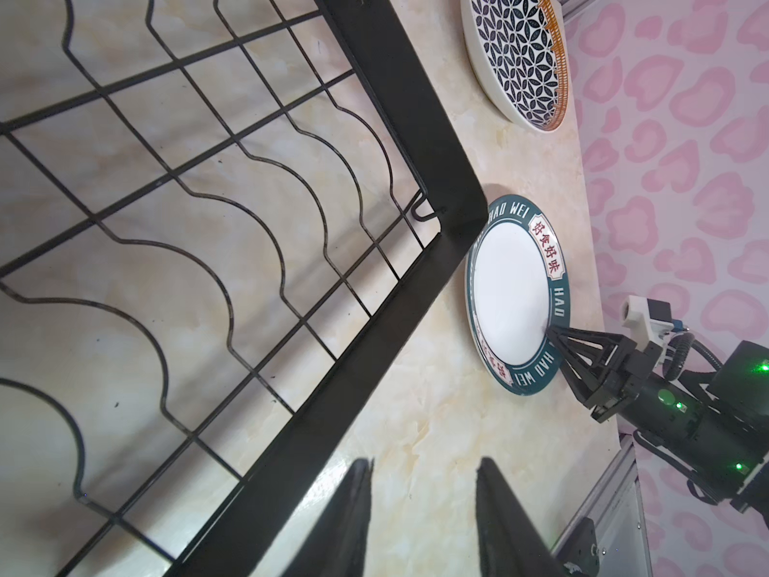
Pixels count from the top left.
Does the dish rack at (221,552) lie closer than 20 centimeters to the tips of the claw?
yep
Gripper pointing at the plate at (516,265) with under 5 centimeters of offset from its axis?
nope
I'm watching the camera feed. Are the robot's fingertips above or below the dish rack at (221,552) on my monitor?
above
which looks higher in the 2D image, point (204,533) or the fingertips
the fingertips
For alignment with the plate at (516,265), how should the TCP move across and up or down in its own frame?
10.8 centimeters to the right, 5.8 centimeters down
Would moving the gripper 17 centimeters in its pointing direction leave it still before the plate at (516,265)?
yep
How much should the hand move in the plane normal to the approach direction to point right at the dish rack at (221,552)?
7.8 centimeters to the left, 5.4 centimeters down
